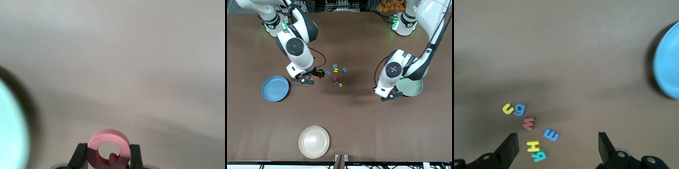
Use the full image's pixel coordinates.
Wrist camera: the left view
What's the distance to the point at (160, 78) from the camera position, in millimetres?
Depth: 240 mm.
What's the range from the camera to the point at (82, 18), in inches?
About 9.7 in from the camera.
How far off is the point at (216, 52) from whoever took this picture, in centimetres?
About 22.3 cm from the camera.
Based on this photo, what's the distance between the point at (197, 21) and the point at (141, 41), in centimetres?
6.5 cm
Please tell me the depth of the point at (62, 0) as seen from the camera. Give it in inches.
Close to 9.7 in.
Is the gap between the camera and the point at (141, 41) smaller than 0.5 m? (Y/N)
Y
